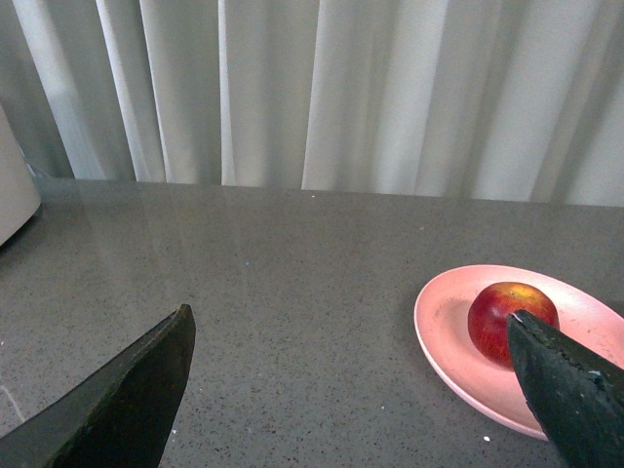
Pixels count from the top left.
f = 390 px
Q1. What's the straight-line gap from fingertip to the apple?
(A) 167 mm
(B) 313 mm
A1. B

